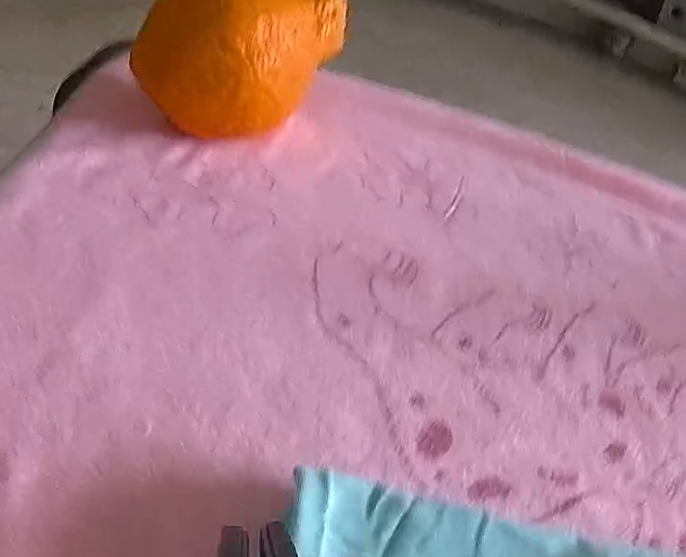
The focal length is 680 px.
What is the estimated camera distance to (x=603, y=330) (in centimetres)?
31.5

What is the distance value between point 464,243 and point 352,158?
82mm

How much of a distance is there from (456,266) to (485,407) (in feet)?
0.276

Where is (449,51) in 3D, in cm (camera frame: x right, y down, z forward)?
(29.5, -60.9, 171.9)

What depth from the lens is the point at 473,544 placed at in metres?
0.197

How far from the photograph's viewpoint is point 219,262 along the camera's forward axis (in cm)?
28.3

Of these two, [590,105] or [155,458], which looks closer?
[155,458]

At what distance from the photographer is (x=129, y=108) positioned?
36.5cm

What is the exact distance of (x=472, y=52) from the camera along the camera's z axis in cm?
175.2

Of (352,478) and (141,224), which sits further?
(141,224)

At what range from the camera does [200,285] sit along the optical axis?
10.65 inches

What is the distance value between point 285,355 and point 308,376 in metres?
0.013

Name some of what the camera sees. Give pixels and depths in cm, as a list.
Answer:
- lone orange (233, 54): 30.8 cm
- pink towel (151, 331): 24.6 cm

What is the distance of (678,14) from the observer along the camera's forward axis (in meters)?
1.912

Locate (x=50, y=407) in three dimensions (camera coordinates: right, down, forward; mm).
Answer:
(-98, 42, 209)

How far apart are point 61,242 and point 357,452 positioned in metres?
0.154

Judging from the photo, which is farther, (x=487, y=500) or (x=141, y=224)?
(x=141, y=224)

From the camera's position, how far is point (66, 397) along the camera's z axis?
0.703 ft
